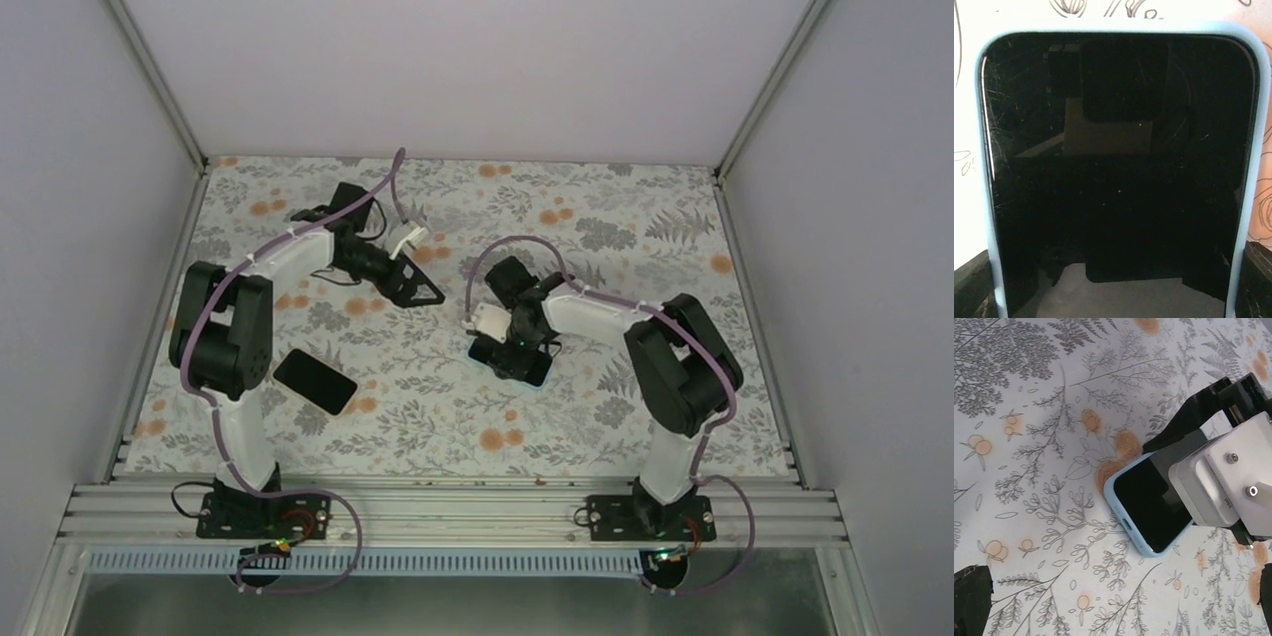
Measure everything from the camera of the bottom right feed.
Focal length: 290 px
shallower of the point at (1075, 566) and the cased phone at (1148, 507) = the point at (1075, 566)
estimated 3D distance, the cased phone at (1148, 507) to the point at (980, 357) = 0.17 m
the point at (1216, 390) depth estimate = 0.21 m
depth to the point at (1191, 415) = 0.20 m
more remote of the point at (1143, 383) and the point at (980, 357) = the point at (1143, 383)
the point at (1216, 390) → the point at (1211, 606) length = 0.19 m
